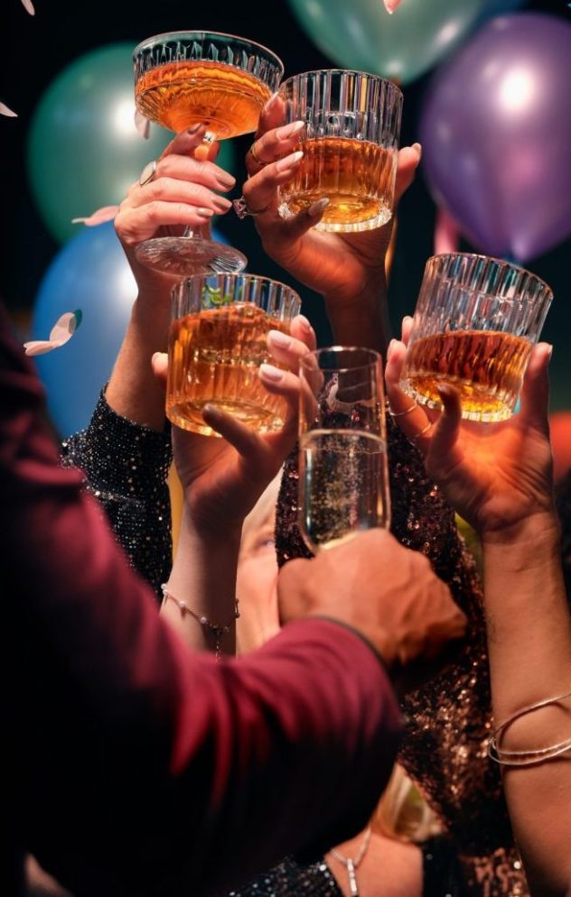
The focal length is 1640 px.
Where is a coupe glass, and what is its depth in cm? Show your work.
Position in the image: (207, 102)
Edge pixels: (187, 273), (209, 32)
Span in pixels = √((209 - 187)² + (273 - 32)²) = 242 px
Actual span ≈ 14.5 cm
Distance from the camera = focal length · actual span / span in pixels = 1640 · 14.5 / 242 = 98.3 cm
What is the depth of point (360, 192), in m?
0.940
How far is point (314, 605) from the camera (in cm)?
76.3
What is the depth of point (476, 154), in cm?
141.9
